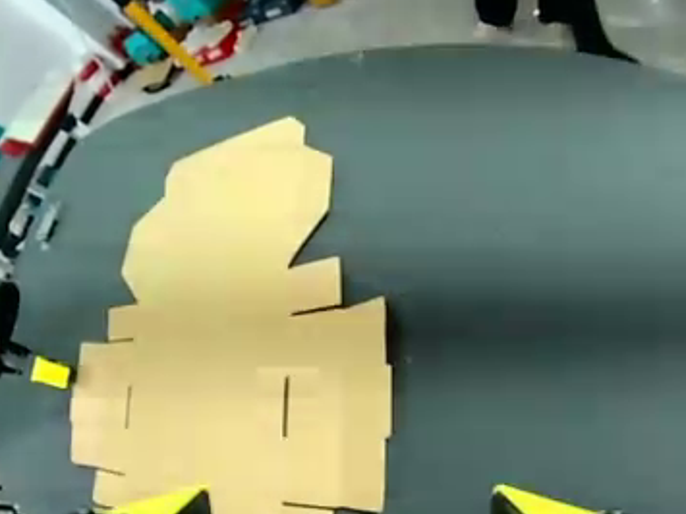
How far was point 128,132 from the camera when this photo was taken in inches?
24.19

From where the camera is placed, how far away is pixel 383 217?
31.3 centimetres

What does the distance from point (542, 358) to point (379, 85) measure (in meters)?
0.299

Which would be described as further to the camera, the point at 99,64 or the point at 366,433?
the point at 99,64

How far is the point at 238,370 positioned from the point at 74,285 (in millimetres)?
359

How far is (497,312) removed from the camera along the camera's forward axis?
0.246 metres

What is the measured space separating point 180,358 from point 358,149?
24.5cm

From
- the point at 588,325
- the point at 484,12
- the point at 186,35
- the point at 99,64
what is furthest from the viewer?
the point at 99,64

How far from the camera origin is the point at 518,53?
0.341 metres

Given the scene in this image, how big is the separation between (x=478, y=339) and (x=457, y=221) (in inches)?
3.50

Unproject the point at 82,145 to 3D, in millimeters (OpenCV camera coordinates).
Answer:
(-555, -269, 726)

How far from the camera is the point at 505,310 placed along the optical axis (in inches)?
9.63

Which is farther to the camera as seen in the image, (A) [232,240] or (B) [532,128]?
(A) [232,240]

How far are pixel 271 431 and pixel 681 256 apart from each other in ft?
1.057

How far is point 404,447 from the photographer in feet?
0.758

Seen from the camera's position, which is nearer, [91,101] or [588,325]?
[588,325]

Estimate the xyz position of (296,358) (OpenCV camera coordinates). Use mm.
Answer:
(-34, 74, 289)

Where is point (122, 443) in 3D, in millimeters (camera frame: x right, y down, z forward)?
(-222, 174, 327)

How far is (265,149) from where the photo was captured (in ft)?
1.348

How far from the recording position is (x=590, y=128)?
276 mm

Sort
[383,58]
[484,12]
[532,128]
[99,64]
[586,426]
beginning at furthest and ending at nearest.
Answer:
[99,64] → [484,12] → [383,58] → [532,128] → [586,426]

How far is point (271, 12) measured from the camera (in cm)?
223.3

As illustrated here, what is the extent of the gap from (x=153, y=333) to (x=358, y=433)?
235mm
